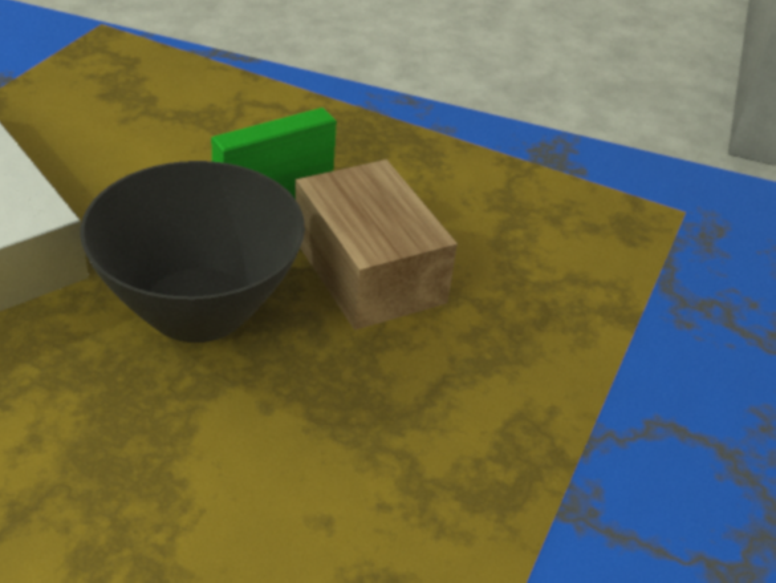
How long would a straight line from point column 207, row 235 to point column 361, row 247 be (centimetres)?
6.7

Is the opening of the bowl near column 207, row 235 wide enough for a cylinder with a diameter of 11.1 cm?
no

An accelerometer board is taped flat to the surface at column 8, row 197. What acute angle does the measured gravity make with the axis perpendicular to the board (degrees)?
0

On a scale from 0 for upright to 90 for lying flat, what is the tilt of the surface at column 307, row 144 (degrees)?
0

